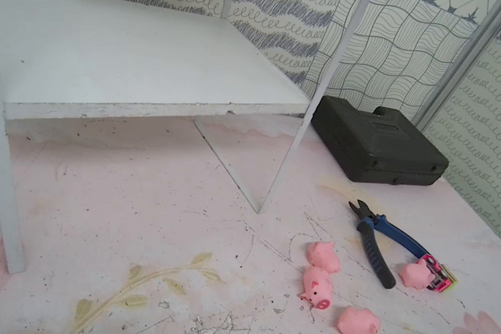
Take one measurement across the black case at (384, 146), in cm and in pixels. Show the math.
Actual size ≈ 26.1 cm
Endpoints: (318, 133), (447, 160)
Apparent size = √((447 − 318)² + (160 − 133)²) = 132 px
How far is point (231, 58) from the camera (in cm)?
37.2
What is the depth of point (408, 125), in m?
0.733
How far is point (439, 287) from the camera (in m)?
0.476
